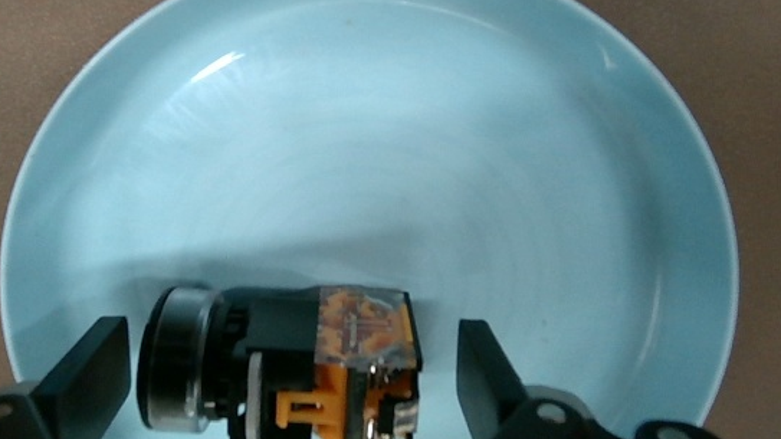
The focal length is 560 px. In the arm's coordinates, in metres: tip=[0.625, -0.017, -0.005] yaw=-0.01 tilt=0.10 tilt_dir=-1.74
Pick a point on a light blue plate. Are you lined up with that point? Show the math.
Light blue plate: at (439, 133)
Where the gripper would land: (293, 349)
Gap right in the picture ≈ 0.040 m
Gap up in the picture ≈ 0.065 m
Picture right, in the arm's axes = (cos(yaw), sin(yaw)) = (cos(-0.01), sin(-0.01)) = (1.000, -0.010)
Picture up, in the arm's axes = (-sin(yaw), cos(yaw)) = (0.010, 1.000)
Move = gap right × picture right + gap up × picture up = 0.040 × (1.000, -0.010) + 0.065 × (0.010, 1.000) = (0.041, 0.065) m
Target = tip + move = (0.625, -0.017) + (0.041, 0.065) = (0.666, 0.048) m
Distance to move = √(0.041² + 0.065²) = 0.077 m
Lined up (within 0.02 m)? 0.077 ≥ 0.02, so no
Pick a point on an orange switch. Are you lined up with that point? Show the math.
Orange switch: at (295, 376)
Where the gripper would land: (293, 349)
Gap right in the picture ≈ 0.004 m
Gap up in the picture ≈ 0.014 m, after correcting for the viewing angle (in raw pixels, the point is below the landing spot)
Picture right, in the arm's axes = (cos(yaw), sin(yaw)) = (cos(-0.01), sin(-0.01)) = (1.000, -0.010)
Picture up, in the arm's axes = (-sin(yaw), cos(yaw)) = (0.010, 1.000)
Move = gap right × picture right + gap up × picture up = 0.004 × (1.000, -0.010) + 0.014 × (0.010, 1.000) = (0.004, 0.014) m
Target = tip + move = (0.625, -0.017) + (0.004, 0.014) = (0.629, -0.003) m
Distance to move = √(0.004² + 0.014²) = 0.015 m
Lined up (within 0.02 m)? 0.015 < 0.02, so yes
